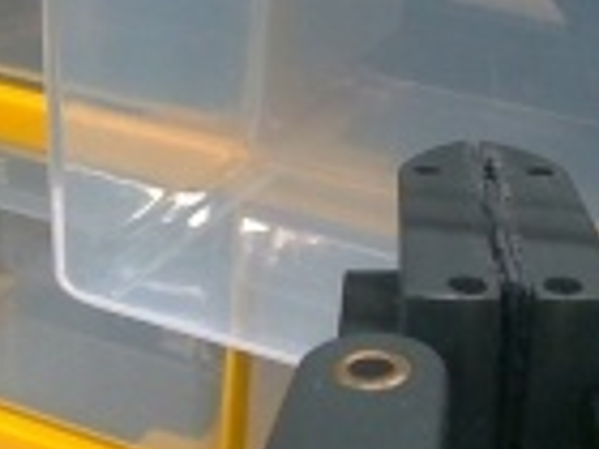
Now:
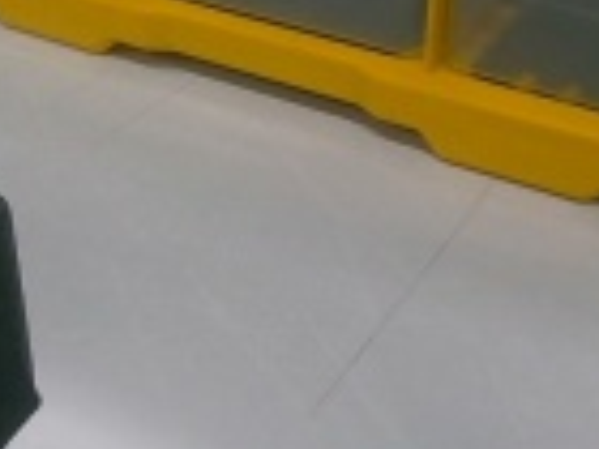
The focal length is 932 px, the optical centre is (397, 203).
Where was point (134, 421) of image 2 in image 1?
out of view
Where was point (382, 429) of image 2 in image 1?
out of view
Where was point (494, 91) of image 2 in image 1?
out of view
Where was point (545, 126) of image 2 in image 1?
out of view
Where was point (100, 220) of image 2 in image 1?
out of view
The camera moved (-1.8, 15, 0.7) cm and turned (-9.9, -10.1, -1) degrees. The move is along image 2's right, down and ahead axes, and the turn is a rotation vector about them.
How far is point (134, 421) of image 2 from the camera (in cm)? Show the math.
Match in image 1: out of view, so can't triangulate
Estimated depth: about 20.7 cm
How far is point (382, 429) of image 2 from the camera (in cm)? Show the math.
Match in image 1: out of view, so can't triangulate
Estimated depth: about 20.9 cm
